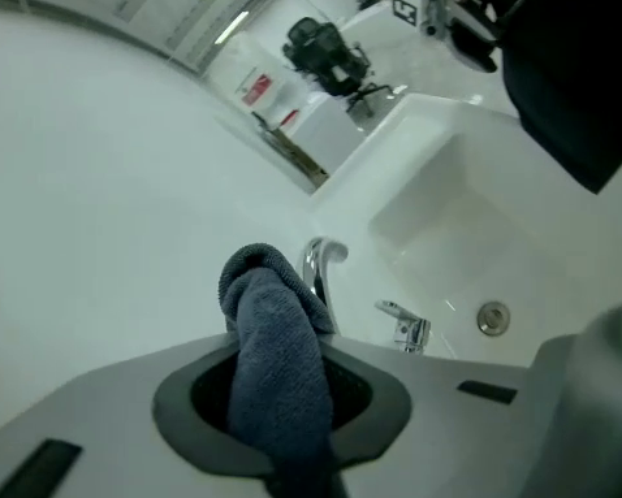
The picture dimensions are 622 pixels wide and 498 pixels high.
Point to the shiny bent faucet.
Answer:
(322, 273)

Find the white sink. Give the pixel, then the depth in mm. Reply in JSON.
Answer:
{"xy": [444, 208], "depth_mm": 445}

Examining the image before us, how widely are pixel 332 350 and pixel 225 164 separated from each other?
50.3 cm

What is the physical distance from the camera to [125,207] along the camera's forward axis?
14.6 cm

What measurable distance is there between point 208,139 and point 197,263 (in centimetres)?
48.9

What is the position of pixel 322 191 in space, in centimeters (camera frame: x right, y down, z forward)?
(3.7, -17.7, 60.1)

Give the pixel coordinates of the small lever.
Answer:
[406,327]

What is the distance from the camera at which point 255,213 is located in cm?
38.4

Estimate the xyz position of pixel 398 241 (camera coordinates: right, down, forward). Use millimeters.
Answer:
(215, -17, 477)

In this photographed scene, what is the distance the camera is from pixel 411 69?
1658 mm

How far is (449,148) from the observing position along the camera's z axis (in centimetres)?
38.8

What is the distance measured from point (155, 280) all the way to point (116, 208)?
0.294 feet

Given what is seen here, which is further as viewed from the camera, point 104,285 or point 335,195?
point 335,195

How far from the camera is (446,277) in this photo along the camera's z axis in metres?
0.403

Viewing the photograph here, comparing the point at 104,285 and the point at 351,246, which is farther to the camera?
the point at 351,246

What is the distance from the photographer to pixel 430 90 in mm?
1467

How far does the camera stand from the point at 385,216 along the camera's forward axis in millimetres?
457

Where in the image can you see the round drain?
(492, 319)

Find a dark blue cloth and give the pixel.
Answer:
(277, 371)

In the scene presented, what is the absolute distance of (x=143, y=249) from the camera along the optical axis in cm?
14.2

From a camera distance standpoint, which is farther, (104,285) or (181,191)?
(181,191)

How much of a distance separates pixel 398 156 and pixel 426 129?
10.2 cm
